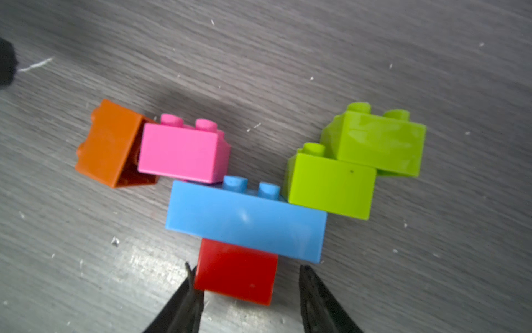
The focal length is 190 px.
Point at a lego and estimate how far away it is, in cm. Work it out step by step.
Pixel: (108, 153)
Edges: (107, 185), (139, 114)
Span in pixels = √((139 − 107)² + (185 − 114)²) = 78 px
Physical span ≈ 3.1 cm
Depth = focal length × physical span / span in pixels = 190 × 3.1 / 78 = 7.6 cm
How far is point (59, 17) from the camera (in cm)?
11.7
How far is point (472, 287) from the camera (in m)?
0.10
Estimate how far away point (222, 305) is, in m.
0.10
